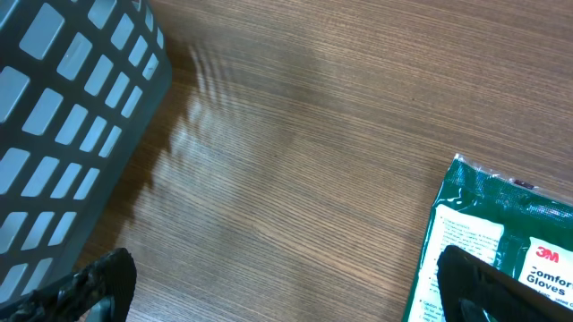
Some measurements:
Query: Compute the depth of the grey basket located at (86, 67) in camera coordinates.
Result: 181mm
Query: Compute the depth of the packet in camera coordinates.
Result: 235mm
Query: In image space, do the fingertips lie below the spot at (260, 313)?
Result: no
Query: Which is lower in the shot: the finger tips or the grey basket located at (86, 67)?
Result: the finger tips
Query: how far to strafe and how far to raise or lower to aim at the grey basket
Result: 126mm left; 46mm up
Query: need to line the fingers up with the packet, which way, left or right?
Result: right
